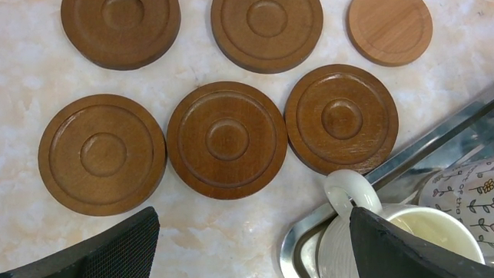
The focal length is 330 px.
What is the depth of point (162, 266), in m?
0.291
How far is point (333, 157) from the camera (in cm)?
30.8
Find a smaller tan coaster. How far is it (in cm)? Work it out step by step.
Location: (389, 24)
Endpoints: (346, 27), (432, 27)
Apparent span = 432 - 346 = 86 px
Physical span ≈ 9.1 cm
Depth = focal length × physical span / apparent span = 330 × 9.1 / 86 = 34.9 cm
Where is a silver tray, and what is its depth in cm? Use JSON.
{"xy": [303, 275], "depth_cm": 29.5}
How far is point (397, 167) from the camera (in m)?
0.319
